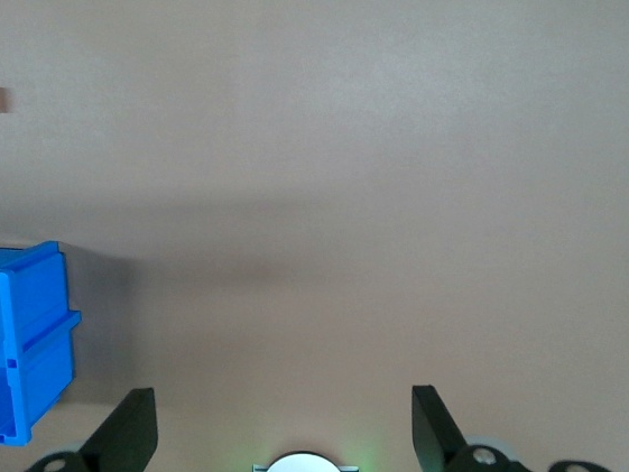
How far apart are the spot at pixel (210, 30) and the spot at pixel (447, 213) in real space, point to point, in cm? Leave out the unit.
42.5

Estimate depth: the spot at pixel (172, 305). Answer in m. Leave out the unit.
0.693

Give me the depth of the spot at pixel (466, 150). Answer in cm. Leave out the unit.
61.8

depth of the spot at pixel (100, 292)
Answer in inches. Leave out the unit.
27.3

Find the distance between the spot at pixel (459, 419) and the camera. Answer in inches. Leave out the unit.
28.3

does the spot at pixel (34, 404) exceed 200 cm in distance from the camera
no

